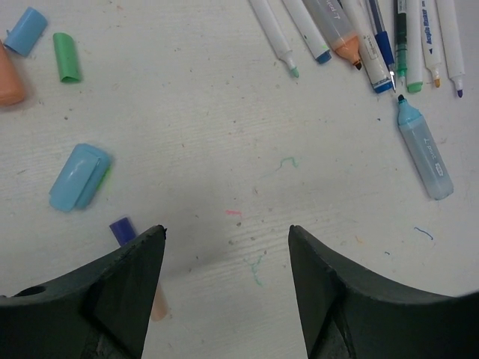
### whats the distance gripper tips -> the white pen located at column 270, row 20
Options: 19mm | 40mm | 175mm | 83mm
175mm

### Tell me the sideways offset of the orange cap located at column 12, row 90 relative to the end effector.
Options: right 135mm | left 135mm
left 135mm

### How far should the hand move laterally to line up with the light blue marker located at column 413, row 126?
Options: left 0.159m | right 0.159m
right 0.159m

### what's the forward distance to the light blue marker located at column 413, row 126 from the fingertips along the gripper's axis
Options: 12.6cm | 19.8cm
12.6cm

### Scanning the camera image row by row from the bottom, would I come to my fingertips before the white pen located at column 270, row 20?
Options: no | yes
yes

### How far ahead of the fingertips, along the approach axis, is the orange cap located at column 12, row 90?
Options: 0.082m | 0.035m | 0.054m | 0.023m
0.082m

